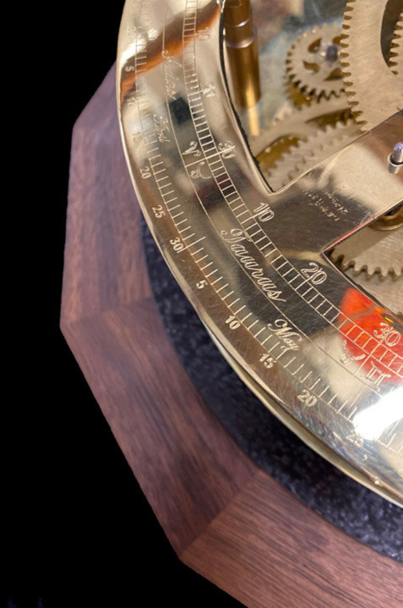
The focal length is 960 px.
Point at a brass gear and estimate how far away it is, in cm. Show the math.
Pixel: (299, 122)
Edges: (249, 145), (347, 101)
Span in the image = √((347 − 249)² + (145 − 101)²) = 107 px
Actual span ≈ 2.1 cm
Depth = focal length × actual span ÷ span in the image = 960 × 2.1 ÷ 107 = 18.8 cm
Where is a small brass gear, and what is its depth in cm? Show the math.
Pixel: (316, 62)
Edges: (314, 95), (320, 27)
Span in the image = √((320 − 314)² + (95 − 27)²) = 68 px
Actual span ≈ 1.3 cm
Depth = focal length × actual span ÷ span in the image = 960 × 1.3 ÷ 68 = 18.4 cm
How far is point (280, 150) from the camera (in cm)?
18.3
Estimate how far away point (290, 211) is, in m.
0.158
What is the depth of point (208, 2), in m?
0.173
